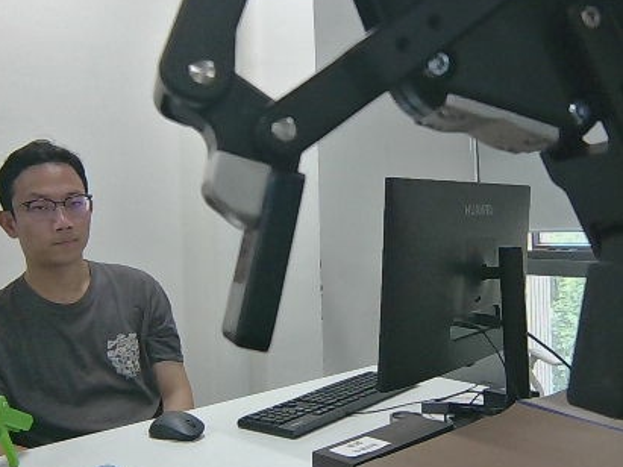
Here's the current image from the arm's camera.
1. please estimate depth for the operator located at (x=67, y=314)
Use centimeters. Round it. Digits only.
155
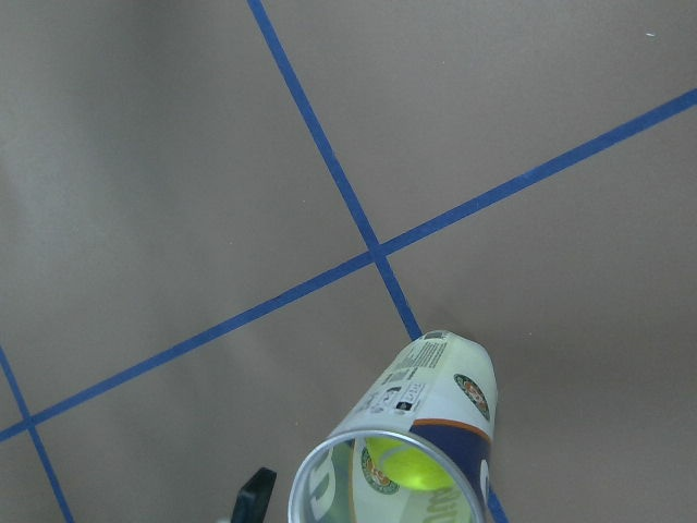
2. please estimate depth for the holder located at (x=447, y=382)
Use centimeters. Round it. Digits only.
25
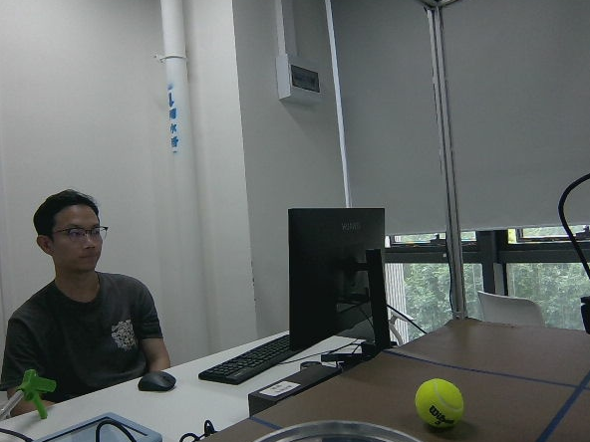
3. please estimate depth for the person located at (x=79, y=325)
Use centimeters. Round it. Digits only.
146
